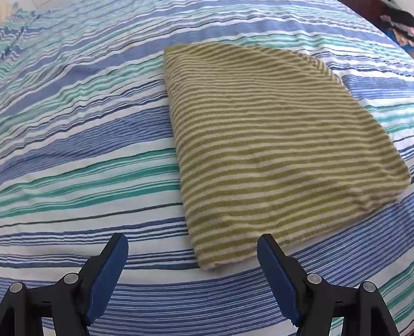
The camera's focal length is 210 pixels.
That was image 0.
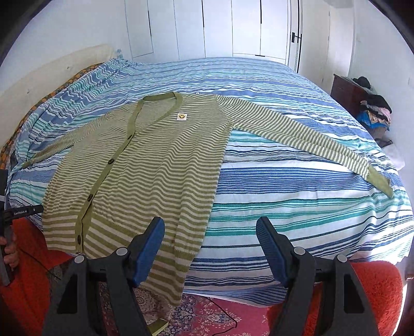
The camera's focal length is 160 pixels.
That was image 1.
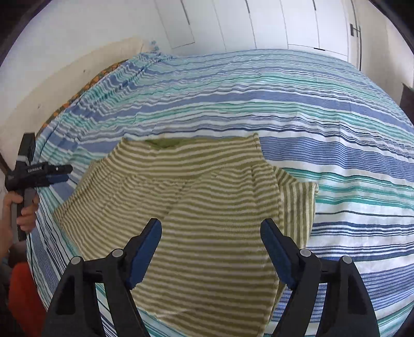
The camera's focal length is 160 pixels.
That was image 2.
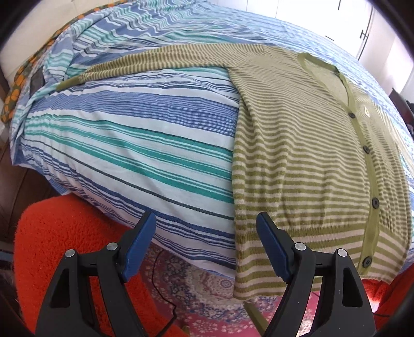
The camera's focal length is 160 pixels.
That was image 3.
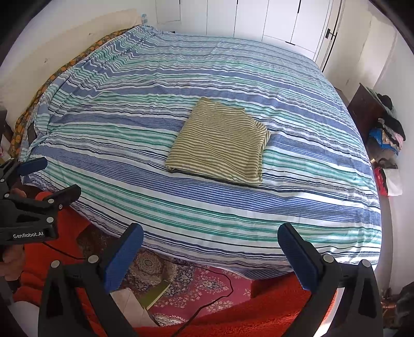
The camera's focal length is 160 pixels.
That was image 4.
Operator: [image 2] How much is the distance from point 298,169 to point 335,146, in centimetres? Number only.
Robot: 9.3
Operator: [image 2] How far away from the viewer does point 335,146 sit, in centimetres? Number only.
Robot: 18.9
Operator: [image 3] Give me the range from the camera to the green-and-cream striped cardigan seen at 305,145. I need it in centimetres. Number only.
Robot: 15.6
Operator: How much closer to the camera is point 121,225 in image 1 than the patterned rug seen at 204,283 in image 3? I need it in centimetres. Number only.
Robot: 28.9
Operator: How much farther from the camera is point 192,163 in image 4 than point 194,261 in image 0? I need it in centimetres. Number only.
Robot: 23.3
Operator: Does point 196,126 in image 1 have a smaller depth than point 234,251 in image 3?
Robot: no
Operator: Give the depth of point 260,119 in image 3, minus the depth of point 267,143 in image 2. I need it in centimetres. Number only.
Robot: -6.0
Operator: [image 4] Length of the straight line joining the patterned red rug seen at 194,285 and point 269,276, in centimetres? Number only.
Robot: 51.1
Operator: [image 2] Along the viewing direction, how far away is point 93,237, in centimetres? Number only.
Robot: 20.2
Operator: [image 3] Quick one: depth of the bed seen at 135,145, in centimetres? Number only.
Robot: 15.8
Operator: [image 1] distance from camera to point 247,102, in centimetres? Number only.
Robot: 42.0
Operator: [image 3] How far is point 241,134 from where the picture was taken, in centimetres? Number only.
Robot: 16.0
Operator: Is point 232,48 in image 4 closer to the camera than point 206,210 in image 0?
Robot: no
